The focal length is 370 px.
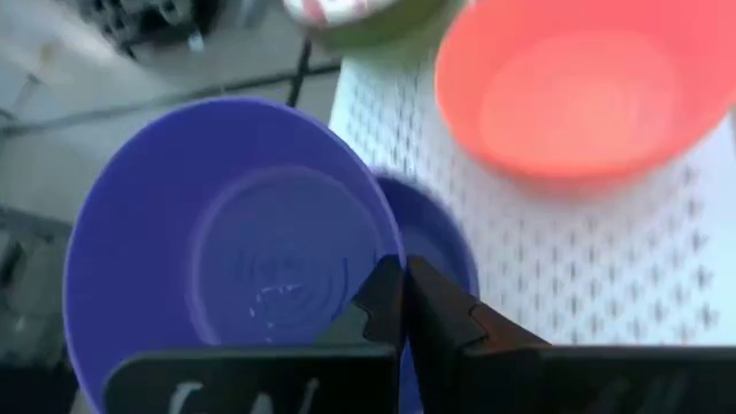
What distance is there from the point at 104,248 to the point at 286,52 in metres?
2.110

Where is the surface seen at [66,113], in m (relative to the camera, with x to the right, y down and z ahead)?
(-2.481, -0.794, 2.996)

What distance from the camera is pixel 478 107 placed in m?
0.212

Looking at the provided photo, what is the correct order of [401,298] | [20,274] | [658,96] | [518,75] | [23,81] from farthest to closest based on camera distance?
[23,81]
[20,274]
[518,75]
[658,96]
[401,298]

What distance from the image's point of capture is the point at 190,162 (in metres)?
0.138

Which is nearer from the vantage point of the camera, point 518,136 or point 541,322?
point 541,322

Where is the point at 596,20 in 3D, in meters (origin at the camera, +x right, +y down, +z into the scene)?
(0.117, -0.099, 0.191)

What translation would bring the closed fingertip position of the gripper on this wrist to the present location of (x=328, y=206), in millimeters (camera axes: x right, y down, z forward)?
(-26, -21, 33)

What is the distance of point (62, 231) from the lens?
2104 mm

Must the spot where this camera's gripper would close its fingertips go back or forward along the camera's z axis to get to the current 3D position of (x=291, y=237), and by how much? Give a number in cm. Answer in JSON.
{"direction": "forward", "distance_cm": 3.7}

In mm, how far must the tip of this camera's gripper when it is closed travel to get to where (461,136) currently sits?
85

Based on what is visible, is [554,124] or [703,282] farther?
[554,124]

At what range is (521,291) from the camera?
18.0cm

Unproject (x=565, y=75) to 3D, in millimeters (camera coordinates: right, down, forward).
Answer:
(106, -74, 202)

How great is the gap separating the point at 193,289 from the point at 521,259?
0.500 feet

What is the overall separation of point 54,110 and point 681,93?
413.2cm

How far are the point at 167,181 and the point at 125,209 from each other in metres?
0.018

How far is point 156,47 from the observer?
274.6 cm

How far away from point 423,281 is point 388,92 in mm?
203

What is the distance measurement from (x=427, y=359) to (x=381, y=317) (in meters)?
0.019

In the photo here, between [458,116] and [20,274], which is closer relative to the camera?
[458,116]

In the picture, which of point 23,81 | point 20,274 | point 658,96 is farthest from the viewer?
point 23,81

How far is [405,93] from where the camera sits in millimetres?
255

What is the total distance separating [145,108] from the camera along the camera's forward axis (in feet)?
8.166

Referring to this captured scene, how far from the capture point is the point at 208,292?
15.3 cm

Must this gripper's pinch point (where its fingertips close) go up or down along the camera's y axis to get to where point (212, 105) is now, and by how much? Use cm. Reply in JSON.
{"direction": "up", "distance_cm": 5.4}

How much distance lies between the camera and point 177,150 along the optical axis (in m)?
0.133
